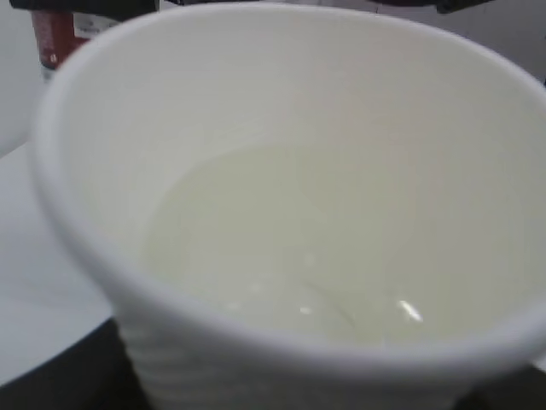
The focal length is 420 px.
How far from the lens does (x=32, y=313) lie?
0.319 meters

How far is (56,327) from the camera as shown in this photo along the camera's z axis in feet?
1.013

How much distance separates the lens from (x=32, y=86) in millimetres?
556

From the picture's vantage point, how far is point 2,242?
1.265ft

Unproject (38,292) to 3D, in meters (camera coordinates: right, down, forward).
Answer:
(-0.186, 0.080, 0.336)

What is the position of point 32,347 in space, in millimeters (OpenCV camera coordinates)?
(-167, 109, 295)

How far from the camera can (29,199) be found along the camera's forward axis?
44.4 centimetres

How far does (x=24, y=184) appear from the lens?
0.468 metres

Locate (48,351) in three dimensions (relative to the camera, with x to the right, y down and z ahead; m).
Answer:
(-0.155, 0.111, 0.292)

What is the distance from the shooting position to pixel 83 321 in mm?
314

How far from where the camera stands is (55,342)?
0.299 meters

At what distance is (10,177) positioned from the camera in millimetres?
479
